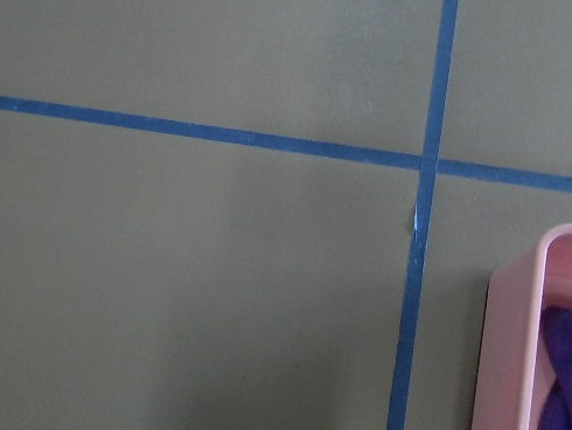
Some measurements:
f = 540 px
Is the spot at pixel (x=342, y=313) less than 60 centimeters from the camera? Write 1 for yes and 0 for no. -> 1
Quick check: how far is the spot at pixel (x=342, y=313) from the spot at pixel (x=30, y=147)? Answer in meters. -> 0.242 meters
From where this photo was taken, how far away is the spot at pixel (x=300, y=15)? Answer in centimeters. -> 37.7 centimeters
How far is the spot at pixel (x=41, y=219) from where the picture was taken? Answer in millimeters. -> 366 millimeters
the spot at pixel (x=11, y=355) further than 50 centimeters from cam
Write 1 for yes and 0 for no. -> 0
